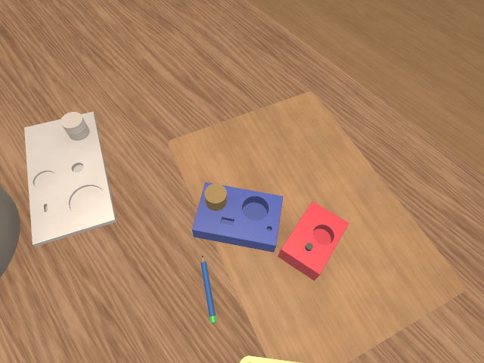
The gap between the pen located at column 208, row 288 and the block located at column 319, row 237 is 9.5 cm.
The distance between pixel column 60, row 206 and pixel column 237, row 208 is 24.7 cm.
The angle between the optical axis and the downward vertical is 30°.
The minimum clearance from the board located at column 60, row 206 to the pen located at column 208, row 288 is 13.1 cm.
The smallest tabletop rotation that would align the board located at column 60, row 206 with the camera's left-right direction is 70°.
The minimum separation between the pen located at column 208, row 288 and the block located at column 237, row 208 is 2.4 cm.
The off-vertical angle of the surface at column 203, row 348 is 90°.
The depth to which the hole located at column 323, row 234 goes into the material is 1.5 cm.
